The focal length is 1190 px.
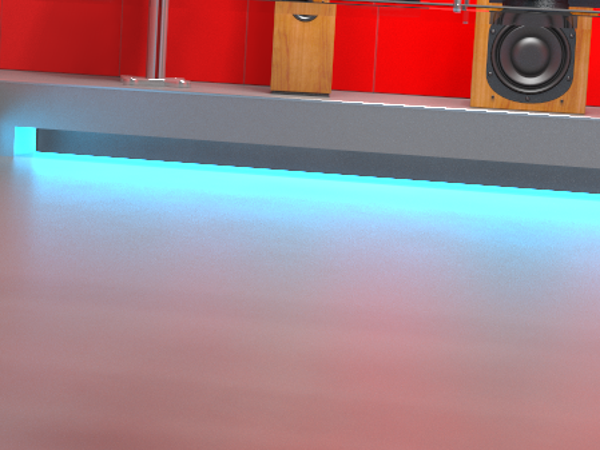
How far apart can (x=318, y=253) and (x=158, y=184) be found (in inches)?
40.6

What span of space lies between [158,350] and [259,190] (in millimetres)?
1766

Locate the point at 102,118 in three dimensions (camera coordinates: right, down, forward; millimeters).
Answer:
(-642, -346, 3812)

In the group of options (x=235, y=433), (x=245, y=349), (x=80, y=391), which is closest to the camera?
(x=235, y=433)

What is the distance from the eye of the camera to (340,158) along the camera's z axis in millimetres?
3916

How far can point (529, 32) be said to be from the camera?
3752 mm

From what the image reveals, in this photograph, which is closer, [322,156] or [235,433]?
[235,433]

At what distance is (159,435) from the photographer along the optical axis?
133 centimetres

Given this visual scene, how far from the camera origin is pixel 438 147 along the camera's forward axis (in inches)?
144

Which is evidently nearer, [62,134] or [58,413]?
[58,413]

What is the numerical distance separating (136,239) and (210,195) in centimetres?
75

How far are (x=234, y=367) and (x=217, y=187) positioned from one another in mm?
1836

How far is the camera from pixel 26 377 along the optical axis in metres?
1.51

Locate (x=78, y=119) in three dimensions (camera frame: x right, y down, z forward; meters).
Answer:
(-0.72, -0.34, 3.83)

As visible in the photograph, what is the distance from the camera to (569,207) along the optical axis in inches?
135

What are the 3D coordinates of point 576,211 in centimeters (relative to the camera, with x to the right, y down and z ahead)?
(78, -4, 336)

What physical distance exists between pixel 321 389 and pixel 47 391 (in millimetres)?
344

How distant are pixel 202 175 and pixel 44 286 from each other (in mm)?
1679

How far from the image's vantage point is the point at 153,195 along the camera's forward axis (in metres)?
3.17

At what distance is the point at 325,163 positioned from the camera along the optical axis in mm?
3926

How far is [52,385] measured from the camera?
1482mm

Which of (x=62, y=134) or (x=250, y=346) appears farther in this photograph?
(x=62, y=134)

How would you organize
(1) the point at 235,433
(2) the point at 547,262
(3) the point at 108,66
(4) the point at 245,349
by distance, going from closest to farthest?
(1) the point at 235,433, (4) the point at 245,349, (2) the point at 547,262, (3) the point at 108,66
